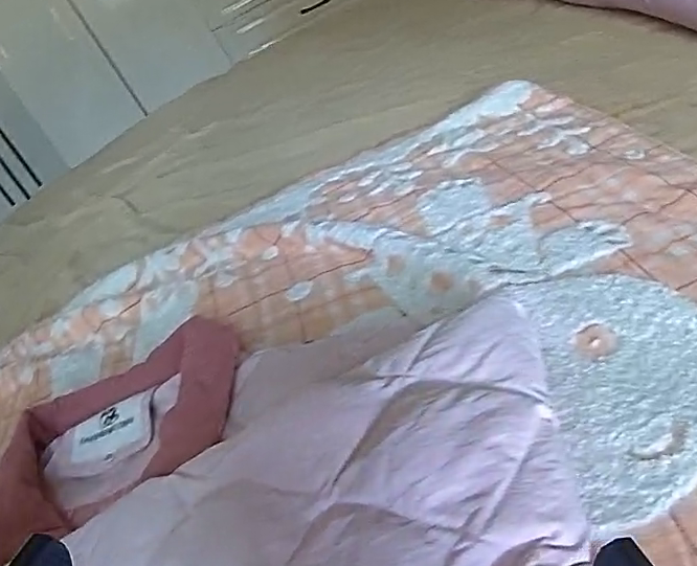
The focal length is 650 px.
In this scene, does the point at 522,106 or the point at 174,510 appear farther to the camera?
the point at 522,106

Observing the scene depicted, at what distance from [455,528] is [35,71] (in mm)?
2643

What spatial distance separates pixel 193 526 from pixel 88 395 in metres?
0.25

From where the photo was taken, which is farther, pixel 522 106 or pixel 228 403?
pixel 522 106

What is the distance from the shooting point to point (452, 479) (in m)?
0.24

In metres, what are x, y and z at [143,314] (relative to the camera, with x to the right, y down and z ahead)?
(-0.202, 0.028, 0.614)

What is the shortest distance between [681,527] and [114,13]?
259.2 cm

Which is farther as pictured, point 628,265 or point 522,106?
point 522,106

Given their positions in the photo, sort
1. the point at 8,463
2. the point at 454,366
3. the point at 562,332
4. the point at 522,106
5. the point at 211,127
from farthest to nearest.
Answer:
the point at 211,127 → the point at 522,106 → the point at 8,463 → the point at 562,332 → the point at 454,366

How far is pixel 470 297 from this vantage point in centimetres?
41.0

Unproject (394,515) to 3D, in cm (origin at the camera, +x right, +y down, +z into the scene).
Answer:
(1.8, 9.0, 23.8)

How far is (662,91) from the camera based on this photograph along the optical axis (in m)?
0.53

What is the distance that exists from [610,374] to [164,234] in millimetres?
614

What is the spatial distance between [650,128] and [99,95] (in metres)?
2.39

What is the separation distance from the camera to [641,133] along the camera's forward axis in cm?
48.5

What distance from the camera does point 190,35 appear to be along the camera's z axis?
93.81 inches

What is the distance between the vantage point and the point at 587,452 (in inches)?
10.89

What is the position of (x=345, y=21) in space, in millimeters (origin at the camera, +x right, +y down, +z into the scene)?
(-3, -623, 1436)

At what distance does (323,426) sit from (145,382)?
22.0 cm

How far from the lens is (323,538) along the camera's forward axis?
0.800 feet

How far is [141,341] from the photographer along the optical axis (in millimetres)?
578

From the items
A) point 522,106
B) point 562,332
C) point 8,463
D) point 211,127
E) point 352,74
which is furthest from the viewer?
point 211,127

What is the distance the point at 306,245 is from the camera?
55.6 cm
